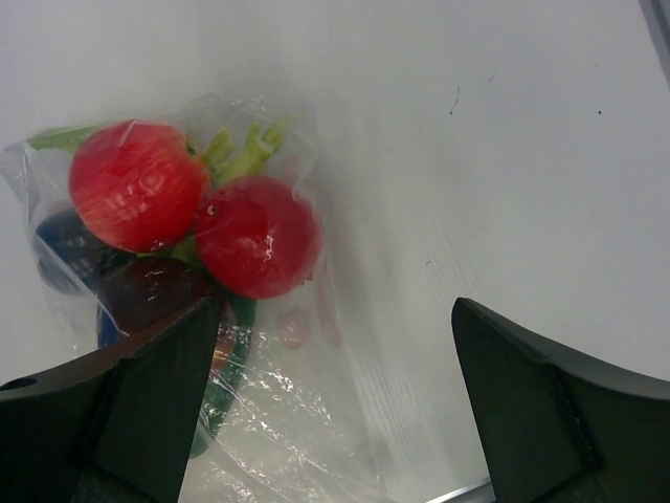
left or right of the gripper, the red fruit @ <138, 183>?
=> left
Can you tell how far the red fruit @ <138, 183> is from the camera in inches?
=> 8.9
